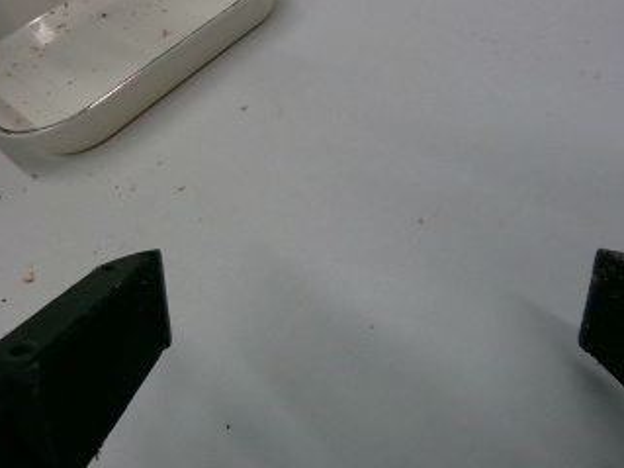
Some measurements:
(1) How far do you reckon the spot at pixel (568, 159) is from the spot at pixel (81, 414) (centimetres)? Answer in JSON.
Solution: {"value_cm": 14.1}
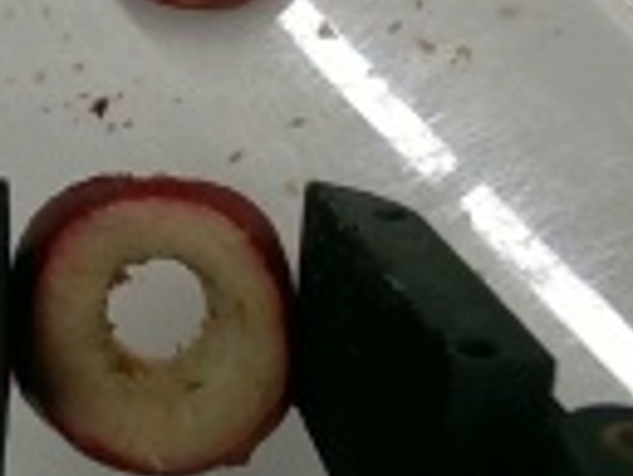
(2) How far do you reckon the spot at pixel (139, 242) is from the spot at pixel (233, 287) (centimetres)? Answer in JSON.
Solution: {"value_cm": 0.8}
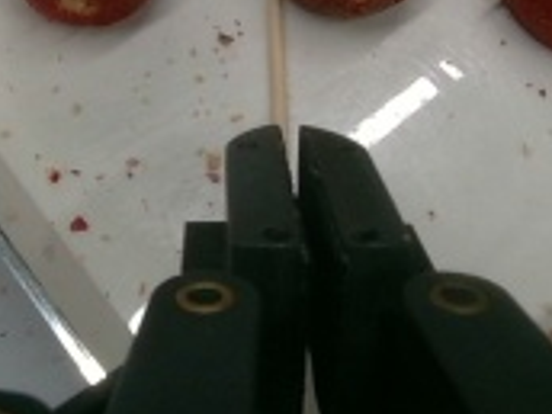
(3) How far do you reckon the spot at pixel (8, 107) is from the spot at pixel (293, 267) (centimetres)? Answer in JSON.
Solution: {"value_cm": 6.6}
